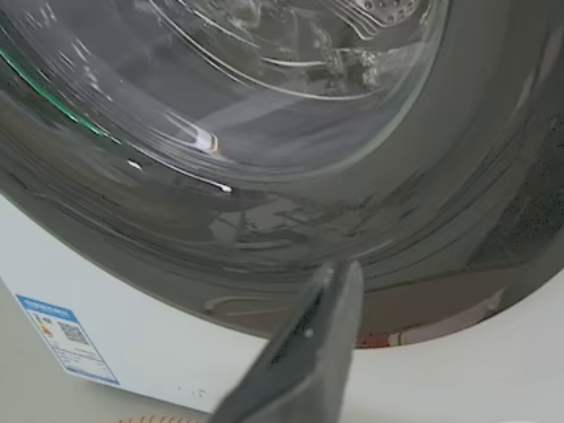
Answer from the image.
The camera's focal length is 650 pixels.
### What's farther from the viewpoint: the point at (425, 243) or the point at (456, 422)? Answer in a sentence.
Out of the point at (425, 243) and the point at (456, 422), the one further from the camera is the point at (456, 422).

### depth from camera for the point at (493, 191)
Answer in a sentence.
The point at (493, 191) is at a depth of 29.0 cm.

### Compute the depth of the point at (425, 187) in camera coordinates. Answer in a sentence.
Looking through the camera, the point at (425, 187) is about 32.3 cm away.

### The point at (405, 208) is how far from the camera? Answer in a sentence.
The camera is separated from the point at (405, 208) by 33.7 cm.

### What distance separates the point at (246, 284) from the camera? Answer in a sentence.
The point at (246, 284) is at a depth of 44.0 cm.

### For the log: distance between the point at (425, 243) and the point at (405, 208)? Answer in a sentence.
Measured point to point, the point at (425, 243) and the point at (405, 208) are 2.1 cm apart.

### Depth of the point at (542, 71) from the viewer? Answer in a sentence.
The photo places the point at (542, 71) at a depth of 24.6 cm.

